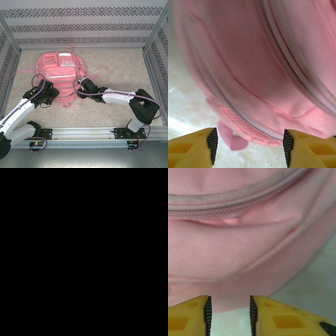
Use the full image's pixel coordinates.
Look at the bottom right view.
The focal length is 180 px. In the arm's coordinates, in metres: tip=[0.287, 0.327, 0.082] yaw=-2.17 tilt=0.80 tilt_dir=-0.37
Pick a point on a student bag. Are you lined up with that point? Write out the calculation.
Student bag: at (220, 232)
Where the gripper would land if lowered vertically: (247, 301)
Gap right in the picture ≈ -0.007 m
Gap up in the picture ≈ 0.042 m
Picture right, in the arm's axes = (cos(yaw), sin(yaw)) = (cos(-2.17), sin(-2.17)) = (-0.564, -0.826)
Picture up, in the arm's axes = (-sin(yaw), cos(yaw)) = (0.826, -0.564)
Move = gap right × picture right + gap up × picture up = -0.007 × (-0.564, -0.826) + 0.042 × (0.826, -0.564) = (0.039, -0.018) m
Target = tip + move = (0.287, 0.327) + (0.039, -0.018) = (0.326, 0.309) m
Distance to move = √(0.039² + (-0.018)²) = 0.043 m
Lined up (within 0.02 m)? 0.043 ≥ 0.02, so no
